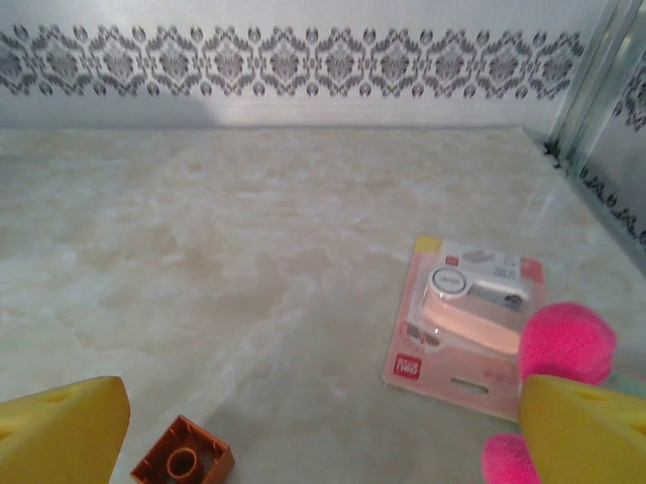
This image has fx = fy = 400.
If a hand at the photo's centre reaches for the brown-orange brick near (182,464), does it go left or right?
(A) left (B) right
(A)
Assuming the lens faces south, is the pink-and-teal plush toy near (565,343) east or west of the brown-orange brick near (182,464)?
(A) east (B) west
(B)
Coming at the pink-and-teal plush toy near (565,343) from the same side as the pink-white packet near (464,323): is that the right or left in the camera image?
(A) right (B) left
(B)
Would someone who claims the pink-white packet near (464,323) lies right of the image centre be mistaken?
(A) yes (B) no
(B)
